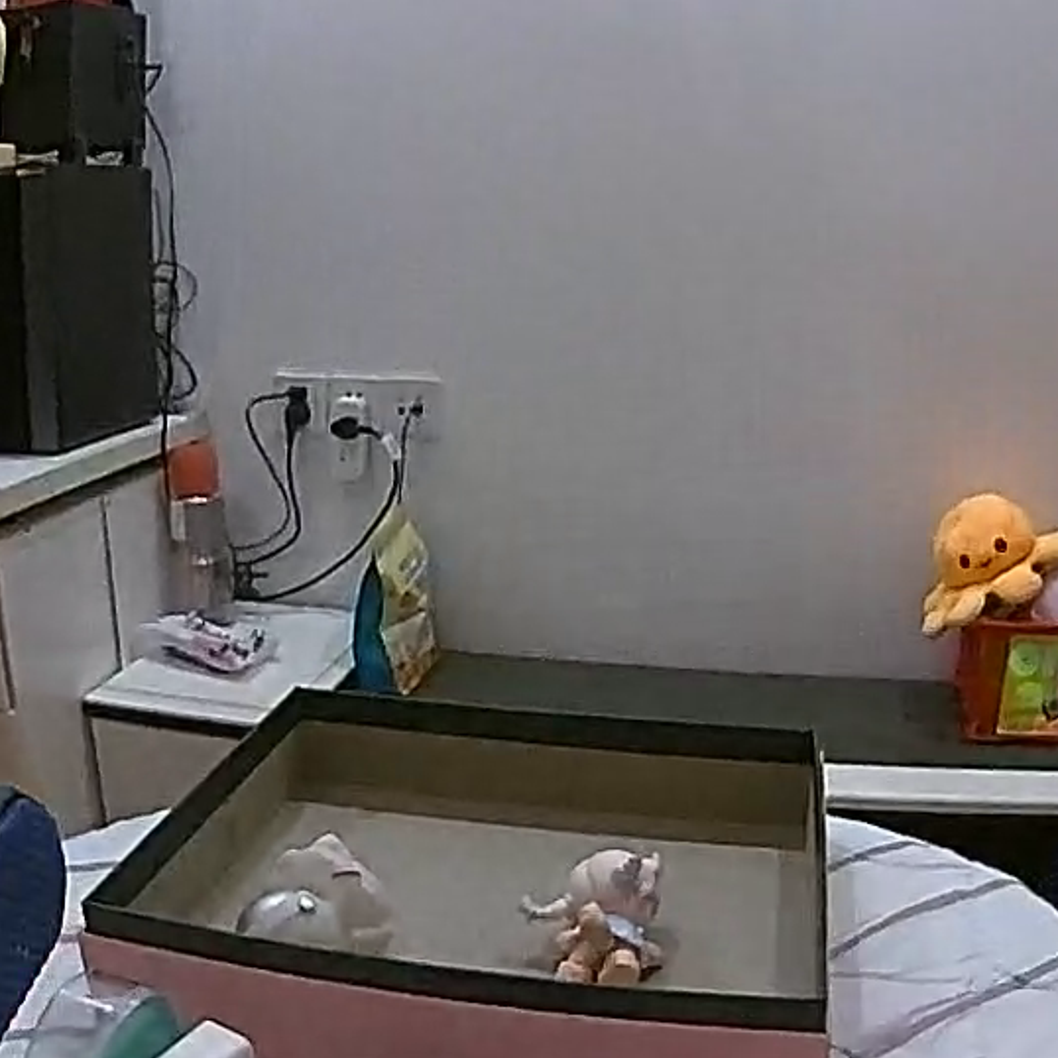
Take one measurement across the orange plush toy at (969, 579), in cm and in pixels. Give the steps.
Real size ≈ 18.6 cm
Endpoints: (923, 630), (1028, 515)
Size in the image = √((1028 - 923)² + (630 - 515)²) = 156 px
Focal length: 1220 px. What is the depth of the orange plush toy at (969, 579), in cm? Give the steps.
Depth = focal length · real size / size in the image = 1220 · 18.6 / 156 = 145.5 cm
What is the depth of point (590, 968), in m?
0.44
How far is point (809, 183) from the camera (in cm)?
148.8
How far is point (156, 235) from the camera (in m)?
1.64
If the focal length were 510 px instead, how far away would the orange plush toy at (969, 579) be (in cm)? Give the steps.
Depth = focal length · real size / size in the image = 510 · 18.6 / 156 = 60.8 cm
